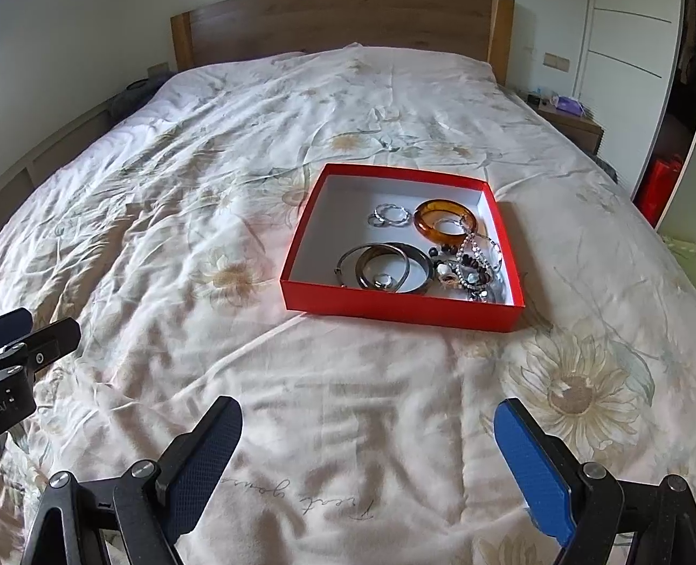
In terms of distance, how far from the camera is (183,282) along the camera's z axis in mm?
330

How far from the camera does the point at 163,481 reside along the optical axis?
2.35 inches

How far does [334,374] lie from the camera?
0.24 meters

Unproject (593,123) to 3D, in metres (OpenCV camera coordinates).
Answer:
(1.280, -0.892, 1.260)

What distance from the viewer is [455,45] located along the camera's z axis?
1361mm

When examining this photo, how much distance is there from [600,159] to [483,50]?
2.769 ft

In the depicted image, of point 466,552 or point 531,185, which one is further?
point 531,185

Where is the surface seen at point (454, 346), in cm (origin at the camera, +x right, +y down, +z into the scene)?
(8.6, 5.2, 25.8)

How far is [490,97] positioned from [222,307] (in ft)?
3.58

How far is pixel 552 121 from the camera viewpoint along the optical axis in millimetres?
1288

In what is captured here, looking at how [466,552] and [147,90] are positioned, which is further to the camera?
[147,90]

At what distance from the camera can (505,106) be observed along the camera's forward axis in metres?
0.86

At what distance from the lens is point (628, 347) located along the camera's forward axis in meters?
0.23

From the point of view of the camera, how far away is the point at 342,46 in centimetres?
143.9

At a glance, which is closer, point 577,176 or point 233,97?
point 577,176

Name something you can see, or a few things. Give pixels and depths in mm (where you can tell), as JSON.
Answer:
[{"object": "shallow red box", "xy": [398, 313], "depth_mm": 269}, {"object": "amber bangle", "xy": [444, 222]}, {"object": "wooden headboard", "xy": [344, 22], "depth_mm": 1347}]

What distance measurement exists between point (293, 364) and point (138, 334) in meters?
0.17

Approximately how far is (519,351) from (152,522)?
27.7cm
